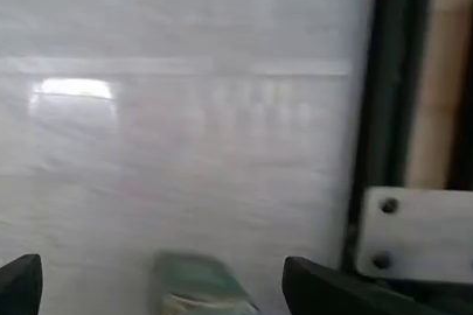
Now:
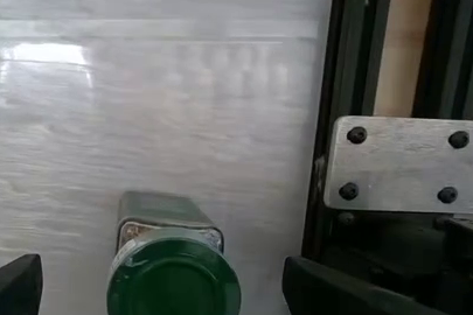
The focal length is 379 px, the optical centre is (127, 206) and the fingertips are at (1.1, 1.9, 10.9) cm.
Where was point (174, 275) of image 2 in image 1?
out of view
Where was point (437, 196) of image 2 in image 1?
out of view
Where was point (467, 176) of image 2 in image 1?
out of view
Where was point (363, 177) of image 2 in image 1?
[397, 247]
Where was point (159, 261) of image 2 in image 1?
out of view
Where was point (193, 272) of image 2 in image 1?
out of view
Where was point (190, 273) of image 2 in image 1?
out of view
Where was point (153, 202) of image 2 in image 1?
[189, 270]
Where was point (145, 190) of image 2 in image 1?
[177, 251]
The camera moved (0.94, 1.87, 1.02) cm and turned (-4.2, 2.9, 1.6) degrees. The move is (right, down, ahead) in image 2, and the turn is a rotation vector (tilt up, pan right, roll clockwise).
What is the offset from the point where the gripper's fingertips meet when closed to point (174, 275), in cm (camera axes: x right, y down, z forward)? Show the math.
Match in image 1: out of view, so can't triangulate
Estimated depth ≈ 12.2 cm
Right of the camera = (x - centre x) * depth / focal length = (174 - 127) * 12.2 / 379 = 1.5 cm
Down from the camera = (y - centre y) * depth / focal length = (275 - 206) * 12.2 / 379 = 2.2 cm
From the fingertips = (right, down, depth) - fingertips = (1.5, 2.2, 12.2) - (1.1, 1.9, 10.9) = (0.4, 0.3, 1.3) cm
Is that point where the fingertips would close? maybe
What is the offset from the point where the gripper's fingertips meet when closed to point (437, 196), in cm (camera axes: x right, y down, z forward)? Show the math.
Match in image 1: out of view, so can't triangulate
Estimated depth ≈ 20.6 cm
Right of the camera ≈ 17.1 cm
Down from the camera ≈ -0.5 cm
From the fingertips = (right, down, depth) - fingertips = (17.1, -0.5, 20.6) - (1.1, 1.9, 10.9) = (16.0, -2.4, 9.7) cm
Is that point where the fingertips would close? no
